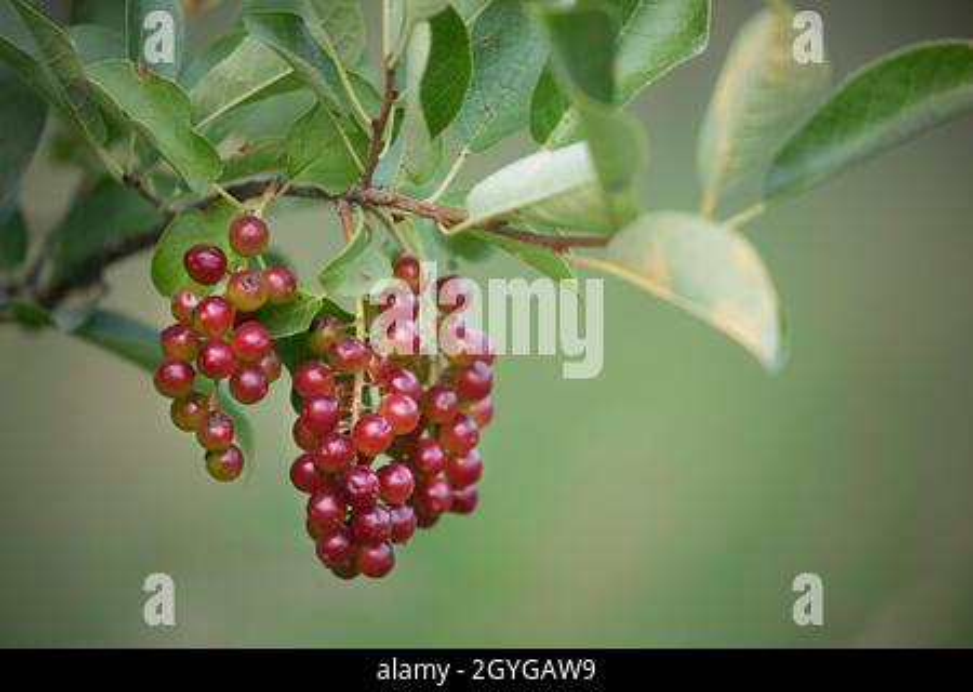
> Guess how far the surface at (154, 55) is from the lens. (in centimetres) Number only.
48.4
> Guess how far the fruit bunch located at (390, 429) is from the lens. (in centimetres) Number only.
44.3
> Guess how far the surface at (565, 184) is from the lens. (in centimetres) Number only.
38.7
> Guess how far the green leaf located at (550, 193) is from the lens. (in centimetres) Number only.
39.1
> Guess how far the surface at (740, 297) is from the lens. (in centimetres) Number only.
35.7
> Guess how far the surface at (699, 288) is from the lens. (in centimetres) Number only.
36.8
